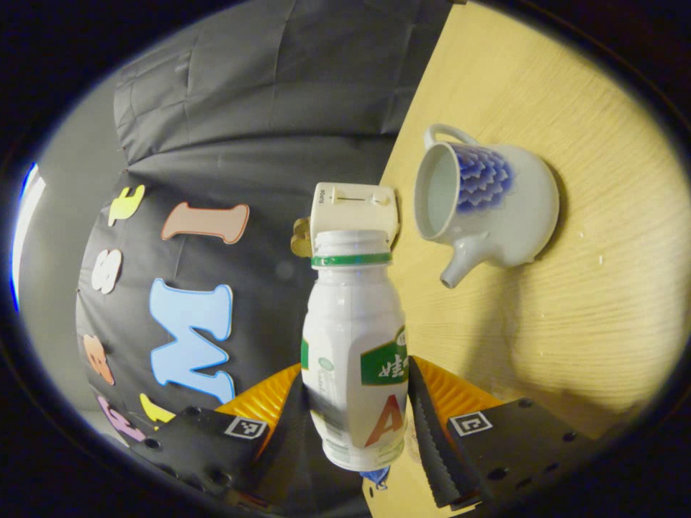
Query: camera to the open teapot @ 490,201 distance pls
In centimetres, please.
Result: 9.1 cm.
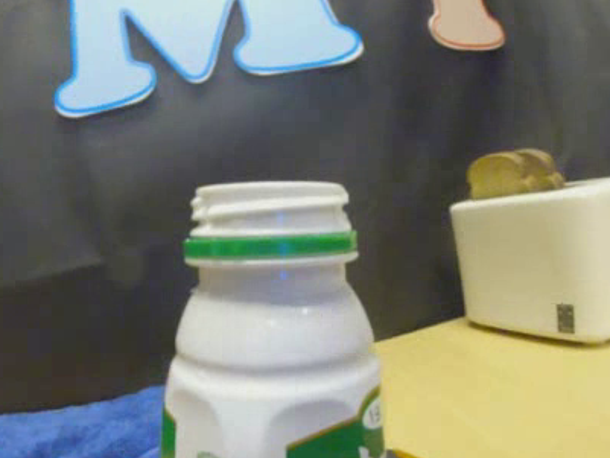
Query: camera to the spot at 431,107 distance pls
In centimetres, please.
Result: 61.3 cm.
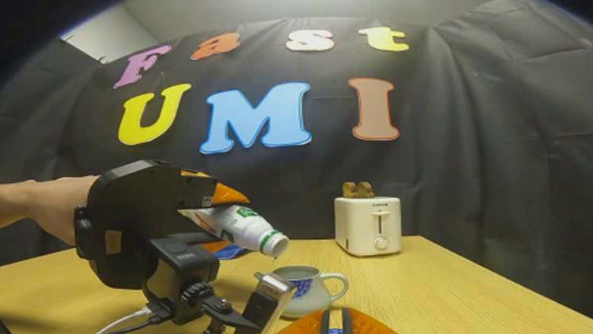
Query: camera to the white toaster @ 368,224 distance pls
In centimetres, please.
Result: 50.9 cm.
